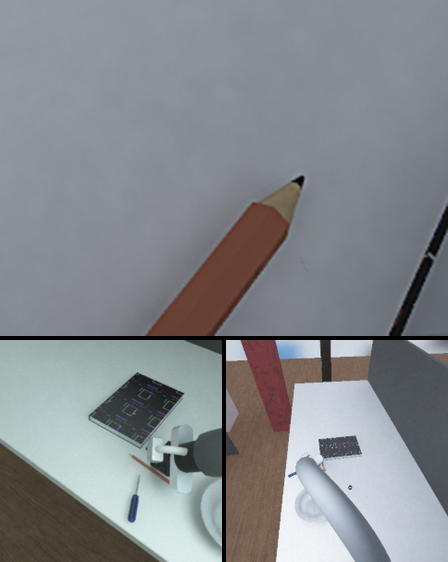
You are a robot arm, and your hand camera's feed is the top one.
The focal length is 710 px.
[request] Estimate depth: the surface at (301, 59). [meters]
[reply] 0.143
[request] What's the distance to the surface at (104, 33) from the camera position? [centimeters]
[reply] 12.4
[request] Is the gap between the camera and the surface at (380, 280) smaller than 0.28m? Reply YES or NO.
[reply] YES
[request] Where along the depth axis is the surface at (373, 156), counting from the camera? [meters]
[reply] 0.146
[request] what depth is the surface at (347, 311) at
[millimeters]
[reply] 132
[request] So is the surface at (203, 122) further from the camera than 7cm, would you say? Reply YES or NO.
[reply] YES
